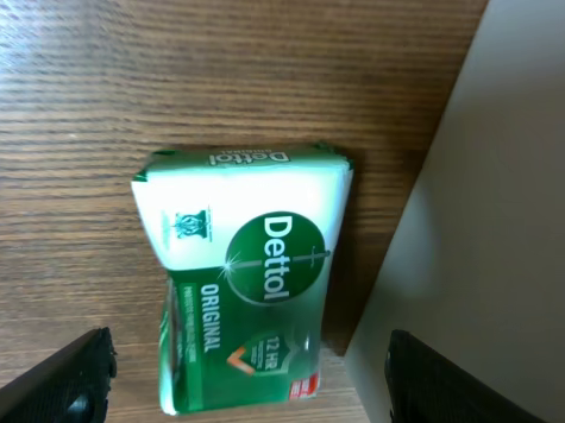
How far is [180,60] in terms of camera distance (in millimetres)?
106

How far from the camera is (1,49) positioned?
0.312ft

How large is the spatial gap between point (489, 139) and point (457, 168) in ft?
0.042

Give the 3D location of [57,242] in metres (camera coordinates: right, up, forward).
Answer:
(-0.074, -0.010, 0.120)

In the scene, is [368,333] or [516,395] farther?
[368,333]

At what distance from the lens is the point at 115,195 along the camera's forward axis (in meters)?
0.118

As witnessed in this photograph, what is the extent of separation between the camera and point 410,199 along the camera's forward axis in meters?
0.140

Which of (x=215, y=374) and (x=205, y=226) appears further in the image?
(x=215, y=374)

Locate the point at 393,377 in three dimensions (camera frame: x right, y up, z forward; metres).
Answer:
(0.026, -0.040, 0.094)

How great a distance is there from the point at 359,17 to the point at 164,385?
128mm

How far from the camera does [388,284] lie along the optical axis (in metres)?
0.145

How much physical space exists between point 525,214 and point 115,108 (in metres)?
0.110

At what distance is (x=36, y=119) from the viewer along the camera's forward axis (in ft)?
0.340

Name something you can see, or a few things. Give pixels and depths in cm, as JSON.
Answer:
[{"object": "soap", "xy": [245, 277], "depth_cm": 10.4}]

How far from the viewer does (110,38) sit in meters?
0.100

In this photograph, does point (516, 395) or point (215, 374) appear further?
point (215, 374)

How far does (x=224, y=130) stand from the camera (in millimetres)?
117

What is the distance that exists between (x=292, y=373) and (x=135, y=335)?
0.200 ft
